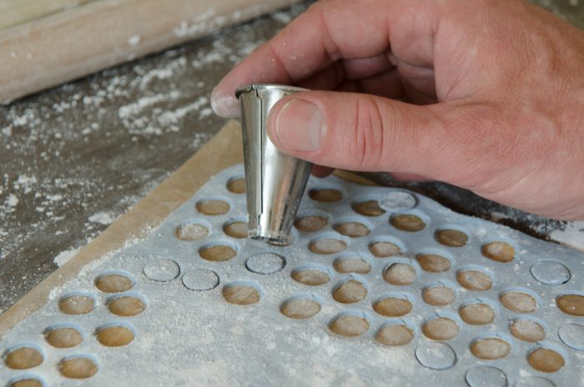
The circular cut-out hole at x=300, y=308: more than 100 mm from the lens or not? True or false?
true
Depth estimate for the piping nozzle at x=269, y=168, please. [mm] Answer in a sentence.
Its depth is about 330 mm.
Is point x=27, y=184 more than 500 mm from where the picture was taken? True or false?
false
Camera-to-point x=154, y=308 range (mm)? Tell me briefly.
Estimated at 318 mm.
